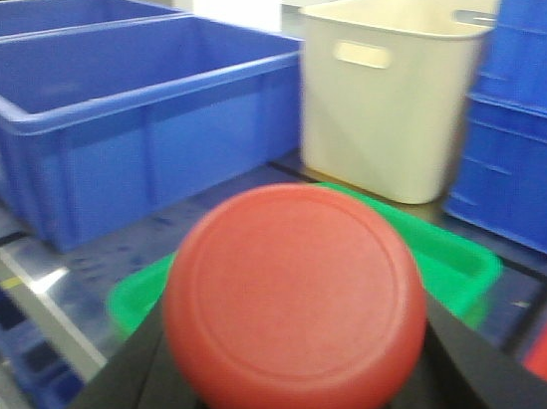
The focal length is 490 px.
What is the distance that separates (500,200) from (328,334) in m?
0.575

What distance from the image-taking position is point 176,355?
7.4 cm

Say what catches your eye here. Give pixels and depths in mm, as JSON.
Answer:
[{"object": "red cap", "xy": [295, 306], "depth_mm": 73}]

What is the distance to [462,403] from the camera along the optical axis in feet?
0.249

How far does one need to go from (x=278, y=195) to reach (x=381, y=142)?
57.3 centimetres

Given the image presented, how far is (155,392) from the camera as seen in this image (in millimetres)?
78

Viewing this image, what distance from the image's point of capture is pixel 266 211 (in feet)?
0.266

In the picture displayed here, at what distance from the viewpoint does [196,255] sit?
0.077 metres

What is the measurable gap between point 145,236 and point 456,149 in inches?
15.97

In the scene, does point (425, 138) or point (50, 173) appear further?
point (425, 138)

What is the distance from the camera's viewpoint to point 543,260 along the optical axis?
1.840 ft

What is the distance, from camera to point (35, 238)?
1.941 feet

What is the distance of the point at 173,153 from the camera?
0.616 metres

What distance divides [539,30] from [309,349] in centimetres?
53.2

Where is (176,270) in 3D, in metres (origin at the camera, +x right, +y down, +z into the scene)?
(-0.015, 0.010, 0.079)

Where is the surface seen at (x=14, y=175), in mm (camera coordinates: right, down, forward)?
(-291, -33, 568)

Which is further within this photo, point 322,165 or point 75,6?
point 75,6

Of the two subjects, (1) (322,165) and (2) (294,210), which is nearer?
(2) (294,210)
